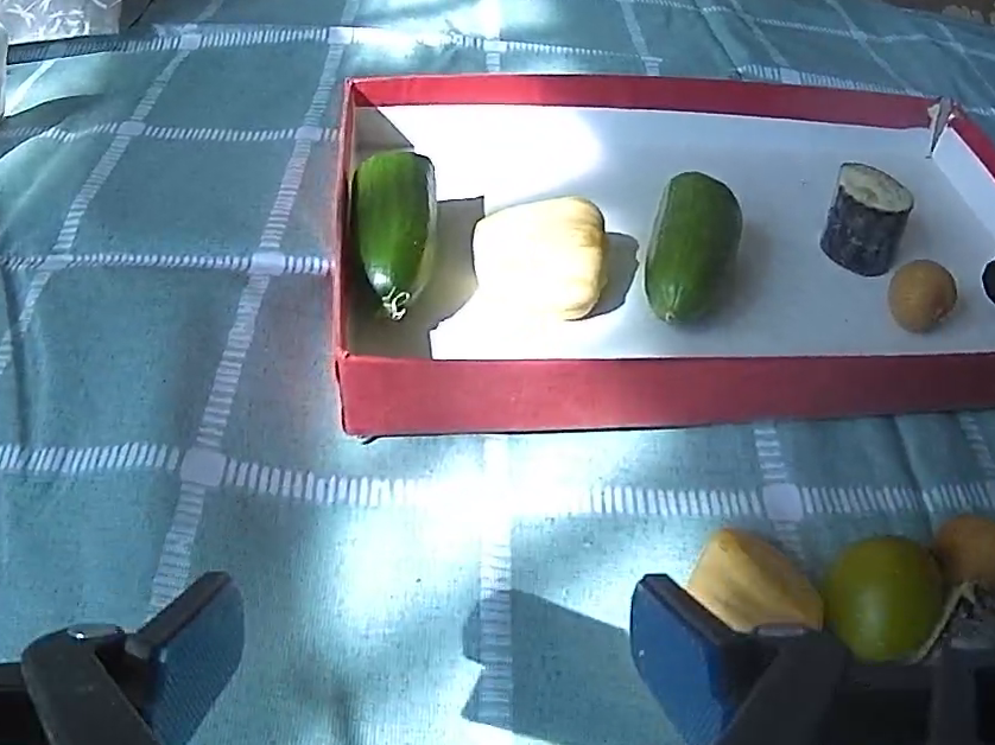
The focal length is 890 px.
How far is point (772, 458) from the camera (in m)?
0.276
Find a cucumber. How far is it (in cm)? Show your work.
Location: (701, 217)
Edge pixels: (650, 237), (733, 261)
Size in the image = sqrt((733 - 650)^2 + (261 - 237)^2) = 86 px
Real size ≈ 3.2 cm
Depth = focal length * real size / size in the image = 890 * 3.2 / 86 = 33.1 cm
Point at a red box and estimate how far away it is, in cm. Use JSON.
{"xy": [456, 367], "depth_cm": 25.4}
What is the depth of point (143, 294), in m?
0.320
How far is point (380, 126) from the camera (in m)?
0.395
